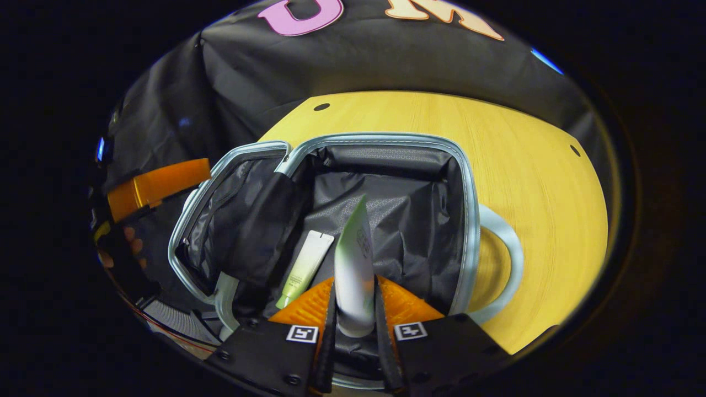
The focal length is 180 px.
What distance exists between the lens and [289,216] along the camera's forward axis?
23.7 centimetres

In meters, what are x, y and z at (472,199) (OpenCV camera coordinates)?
(0.114, -0.004, 0.141)

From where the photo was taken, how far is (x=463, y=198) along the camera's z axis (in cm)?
15.7

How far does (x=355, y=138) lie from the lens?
0.238 meters

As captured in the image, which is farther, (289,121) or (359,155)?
(289,121)

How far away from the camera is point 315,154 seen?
267 millimetres

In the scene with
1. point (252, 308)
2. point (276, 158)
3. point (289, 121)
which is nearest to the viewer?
point (252, 308)

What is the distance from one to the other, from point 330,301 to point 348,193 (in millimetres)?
187

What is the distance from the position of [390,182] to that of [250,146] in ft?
0.978

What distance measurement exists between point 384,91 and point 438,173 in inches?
16.79

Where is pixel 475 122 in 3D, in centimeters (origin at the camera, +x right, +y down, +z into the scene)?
(27.9, -21.0, 28.9)

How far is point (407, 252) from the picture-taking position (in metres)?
0.198

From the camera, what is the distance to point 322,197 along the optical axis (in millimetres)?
275

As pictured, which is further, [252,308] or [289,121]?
[289,121]

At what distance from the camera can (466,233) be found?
13.3 centimetres

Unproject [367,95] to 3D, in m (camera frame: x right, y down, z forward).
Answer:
(0.045, -0.385, 0.452)

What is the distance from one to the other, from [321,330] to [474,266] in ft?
0.417

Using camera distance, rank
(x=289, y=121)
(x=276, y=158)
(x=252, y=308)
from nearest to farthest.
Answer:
1. (x=252, y=308)
2. (x=276, y=158)
3. (x=289, y=121)

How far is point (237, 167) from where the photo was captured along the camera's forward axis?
13.07 inches

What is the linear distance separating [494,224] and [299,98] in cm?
73.2

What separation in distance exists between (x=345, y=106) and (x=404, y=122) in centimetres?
21.0

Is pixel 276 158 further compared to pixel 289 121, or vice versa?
pixel 289 121

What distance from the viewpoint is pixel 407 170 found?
0.235 meters
